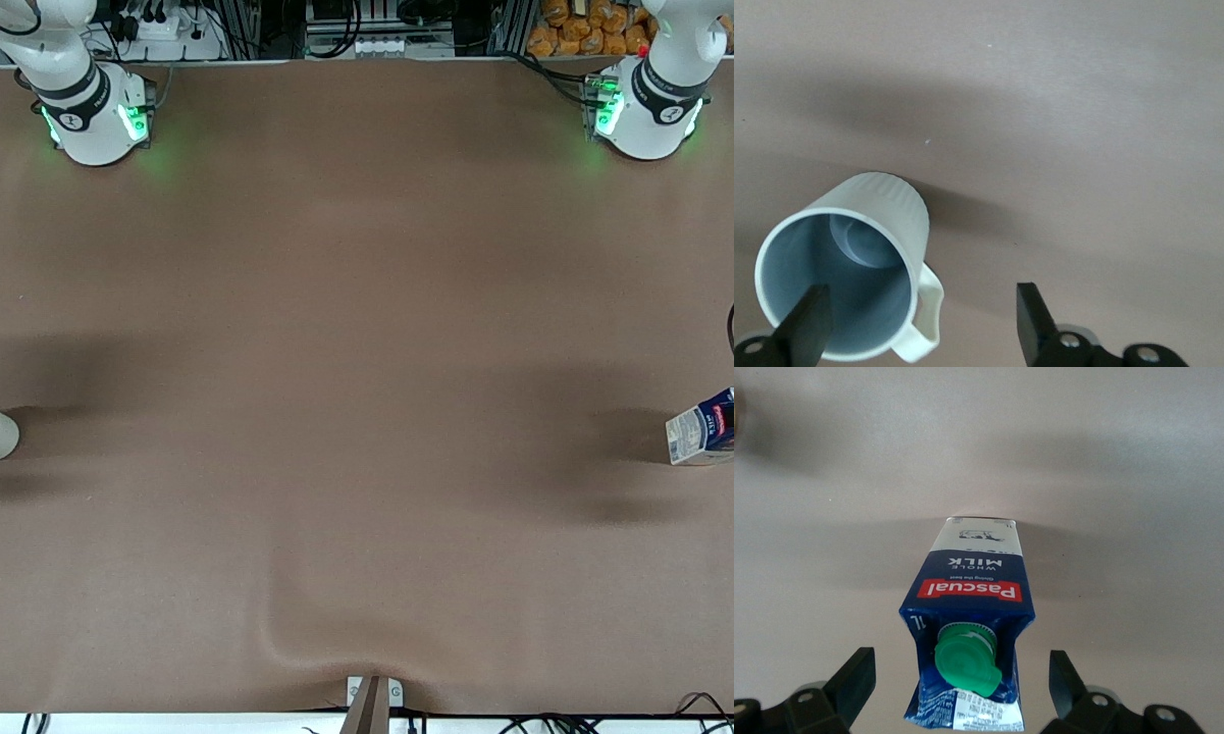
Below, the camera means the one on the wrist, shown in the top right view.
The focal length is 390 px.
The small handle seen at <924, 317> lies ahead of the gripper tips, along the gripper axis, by 0.123 metres.
